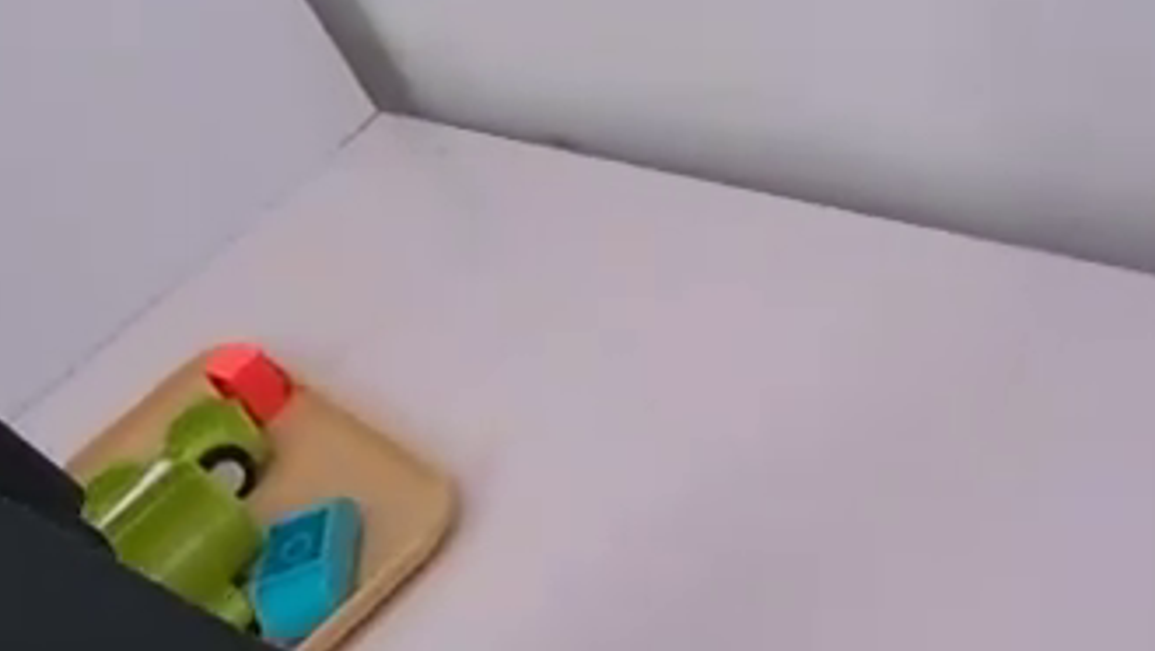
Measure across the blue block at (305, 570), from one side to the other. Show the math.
Physical size: about 4.1 cm
Edges: (253, 570), (355, 570)
Size in the image = 355 - 253 = 102 px
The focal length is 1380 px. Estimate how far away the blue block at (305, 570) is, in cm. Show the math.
Depth = focal length * physical size / size in the image = 1380 * 4.1 / 102 = 55.5 cm
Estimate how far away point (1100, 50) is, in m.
0.44
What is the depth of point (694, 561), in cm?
46.0
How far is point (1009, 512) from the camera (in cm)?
41.1
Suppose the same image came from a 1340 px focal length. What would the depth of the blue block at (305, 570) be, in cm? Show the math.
Depth = focal length * physical size / size in the image = 1340 * 4.1 / 102 = 53.9 cm
